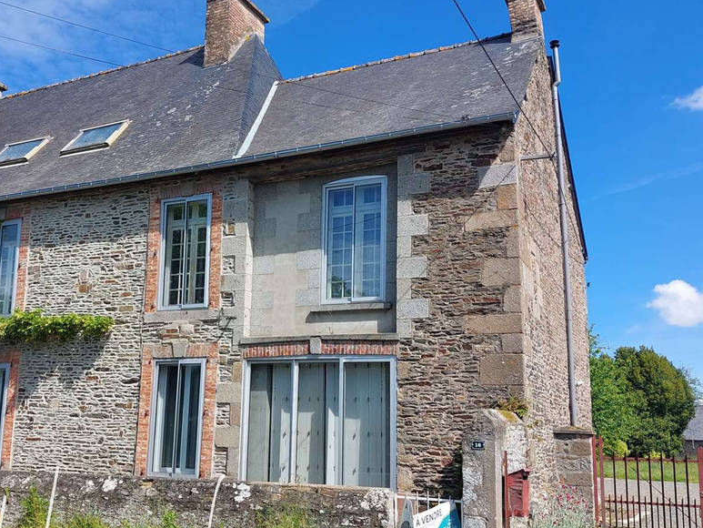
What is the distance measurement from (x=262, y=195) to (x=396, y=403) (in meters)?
4.19

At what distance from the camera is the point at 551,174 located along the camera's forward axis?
14184mm

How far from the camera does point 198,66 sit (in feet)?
53.9

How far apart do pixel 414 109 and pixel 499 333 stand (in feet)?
12.8

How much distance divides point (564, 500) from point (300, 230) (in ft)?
18.9

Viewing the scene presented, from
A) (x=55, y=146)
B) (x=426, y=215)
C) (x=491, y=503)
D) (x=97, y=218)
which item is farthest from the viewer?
(x=55, y=146)

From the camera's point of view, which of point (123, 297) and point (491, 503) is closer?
point (491, 503)

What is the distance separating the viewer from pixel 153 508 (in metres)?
9.05

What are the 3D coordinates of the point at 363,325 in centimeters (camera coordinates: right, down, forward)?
(17, 91, 1104)

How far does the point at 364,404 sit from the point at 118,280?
4.92 meters

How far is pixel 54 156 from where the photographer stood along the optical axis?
1508 cm

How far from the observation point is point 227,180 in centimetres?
1228

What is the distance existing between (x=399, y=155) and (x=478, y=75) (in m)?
2.39

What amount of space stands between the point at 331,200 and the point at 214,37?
6577 mm

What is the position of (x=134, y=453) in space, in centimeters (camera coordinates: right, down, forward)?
(-348, 304, 1160)

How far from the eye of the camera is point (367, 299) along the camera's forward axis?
36.5 ft

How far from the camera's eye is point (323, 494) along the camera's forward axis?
859 centimetres

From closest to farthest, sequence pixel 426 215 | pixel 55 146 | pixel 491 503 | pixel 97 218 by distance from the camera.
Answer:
1. pixel 491 503
2. pixel 426 215
3. pixel 97 218
4. pixel 55 146

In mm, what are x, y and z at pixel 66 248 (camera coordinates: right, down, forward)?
(-5154, -293, 13182)

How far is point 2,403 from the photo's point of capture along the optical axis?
42.3ft

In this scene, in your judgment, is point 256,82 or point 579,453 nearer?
point 579,453

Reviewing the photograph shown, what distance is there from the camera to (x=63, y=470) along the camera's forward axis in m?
12.0
